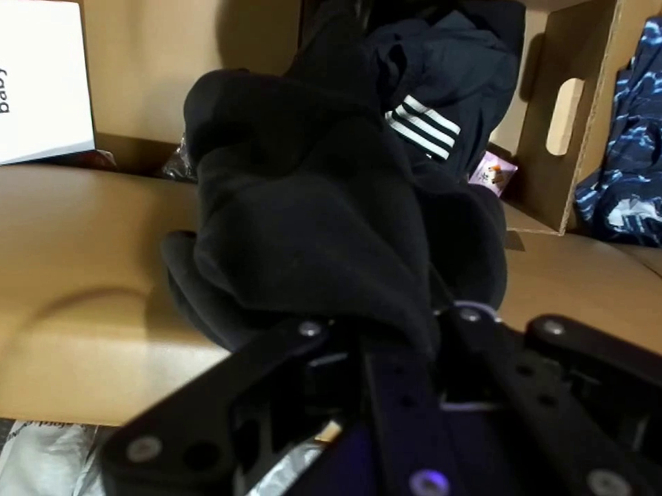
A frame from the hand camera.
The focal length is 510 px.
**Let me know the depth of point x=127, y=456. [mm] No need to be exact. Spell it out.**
eighty-one millimetres

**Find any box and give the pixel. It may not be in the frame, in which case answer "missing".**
x=589, y=66

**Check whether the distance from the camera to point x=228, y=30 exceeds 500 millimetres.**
yes

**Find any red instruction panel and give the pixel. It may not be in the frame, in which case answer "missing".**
missing

